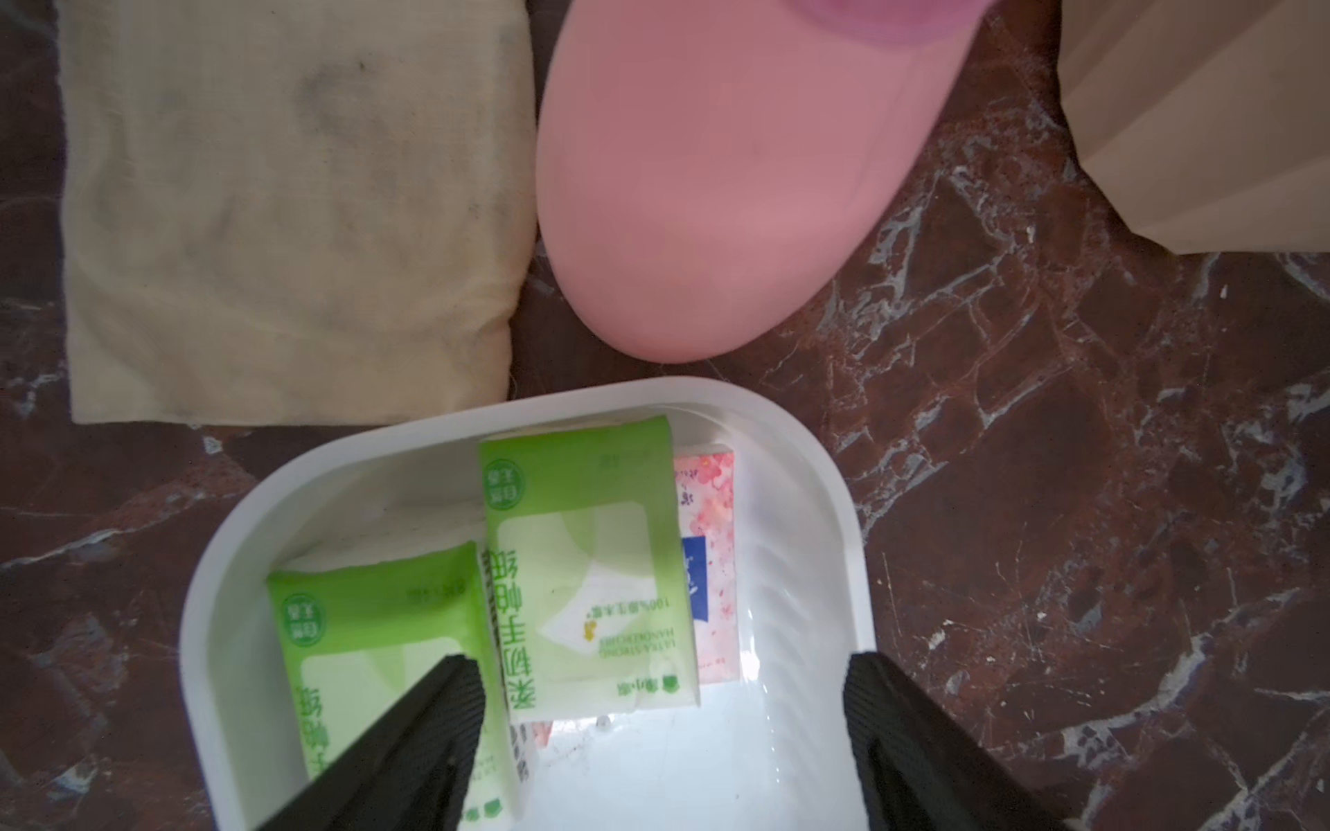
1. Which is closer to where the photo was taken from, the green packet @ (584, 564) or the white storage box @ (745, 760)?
The green packet is the nearer one.
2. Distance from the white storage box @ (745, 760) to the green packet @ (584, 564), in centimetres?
It's about 13.3 cm.
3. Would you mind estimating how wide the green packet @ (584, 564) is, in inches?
Maybe 2.0 in.
